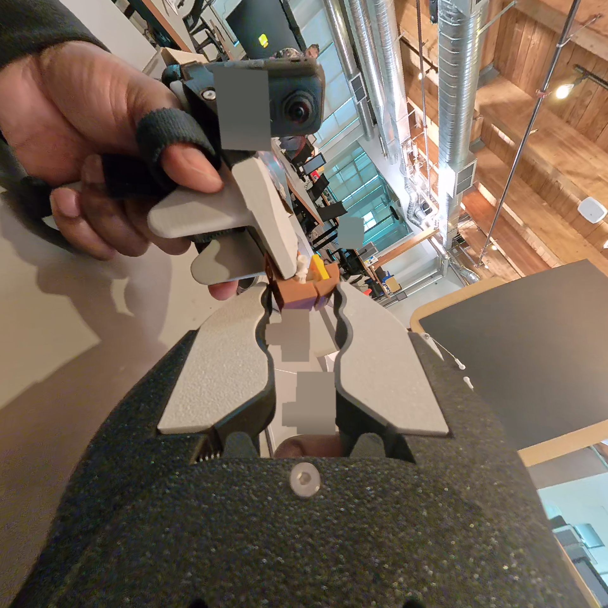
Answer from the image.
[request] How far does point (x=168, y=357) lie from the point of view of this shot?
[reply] 8.1 cm
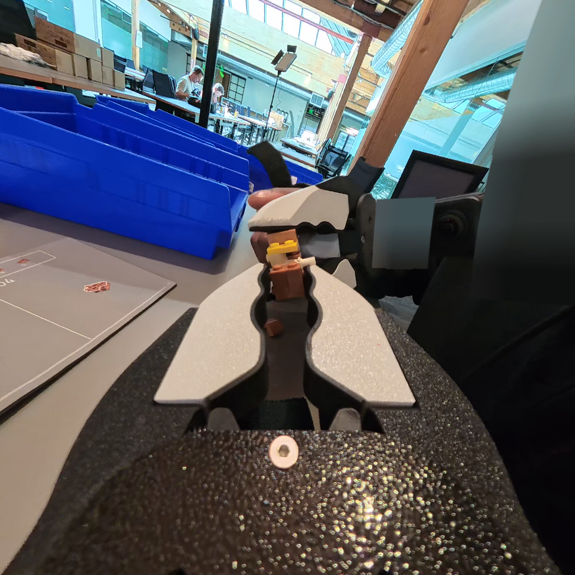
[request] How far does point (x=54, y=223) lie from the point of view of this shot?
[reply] 26.9 cm
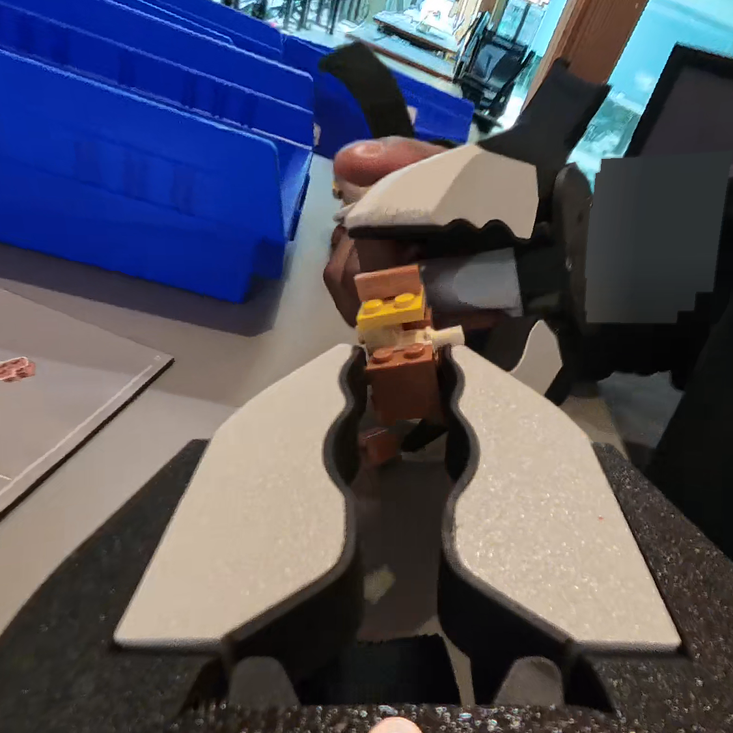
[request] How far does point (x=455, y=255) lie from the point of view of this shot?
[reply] 20.9 cm
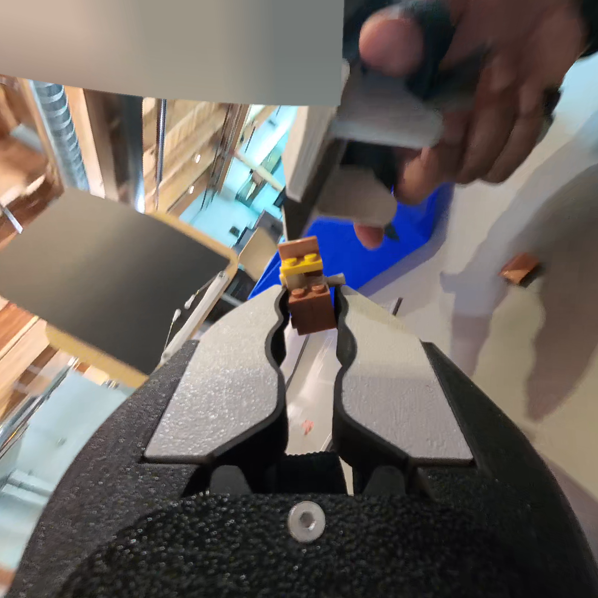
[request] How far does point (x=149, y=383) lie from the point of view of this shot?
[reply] 7.9 cm
